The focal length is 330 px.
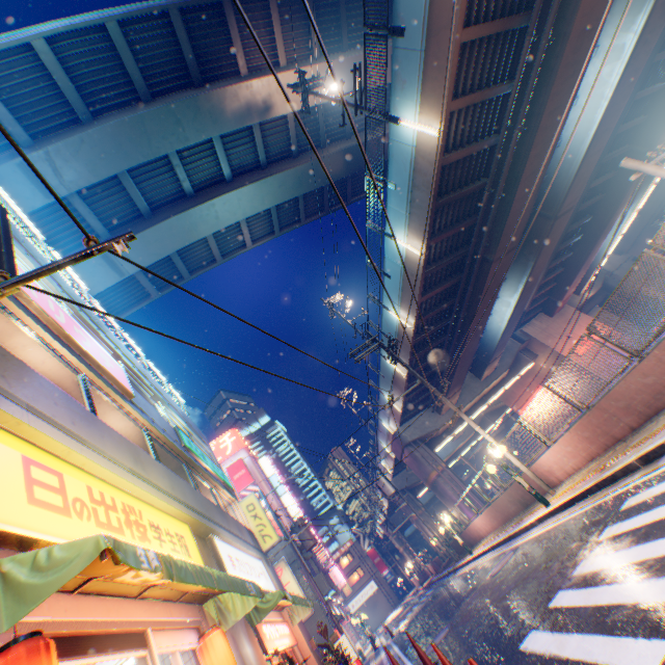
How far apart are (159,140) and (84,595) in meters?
20.6

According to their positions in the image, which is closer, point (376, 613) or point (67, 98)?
point (67, 98)

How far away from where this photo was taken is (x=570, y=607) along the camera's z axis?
461 cm

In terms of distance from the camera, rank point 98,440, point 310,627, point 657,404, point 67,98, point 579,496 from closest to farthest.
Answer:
point 98,440 → point 657,404 → point 579,496 → point 67,98 → point 310,627

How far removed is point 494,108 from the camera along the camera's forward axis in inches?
490

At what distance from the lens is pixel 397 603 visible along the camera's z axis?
58.0 metres

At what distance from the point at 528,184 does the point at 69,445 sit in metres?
17.2

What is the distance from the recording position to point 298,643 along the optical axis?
11656 millimetres

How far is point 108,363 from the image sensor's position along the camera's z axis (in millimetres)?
8578

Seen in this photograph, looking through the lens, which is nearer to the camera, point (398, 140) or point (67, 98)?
point (398, 140)

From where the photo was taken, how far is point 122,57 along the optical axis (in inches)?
643

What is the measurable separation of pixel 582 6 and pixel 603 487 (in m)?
13.3

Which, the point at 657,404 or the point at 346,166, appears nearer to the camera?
the point at 657,404

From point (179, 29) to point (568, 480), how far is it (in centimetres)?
2651

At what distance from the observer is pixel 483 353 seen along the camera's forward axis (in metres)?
28.5

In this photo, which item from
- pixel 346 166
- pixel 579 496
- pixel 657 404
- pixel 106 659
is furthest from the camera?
pixel 346 166

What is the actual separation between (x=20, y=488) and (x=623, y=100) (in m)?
23.5

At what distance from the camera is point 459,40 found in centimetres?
956

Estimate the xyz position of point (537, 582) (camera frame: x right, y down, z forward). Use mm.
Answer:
(4053, 4935, 6566)

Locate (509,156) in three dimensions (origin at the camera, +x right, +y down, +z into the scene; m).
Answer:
(6.88, -6.84, 12.91)

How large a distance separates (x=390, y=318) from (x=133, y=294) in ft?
59.9

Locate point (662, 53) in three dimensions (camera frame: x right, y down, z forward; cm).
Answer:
(1818, -1538, 1833)

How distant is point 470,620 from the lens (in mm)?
8555
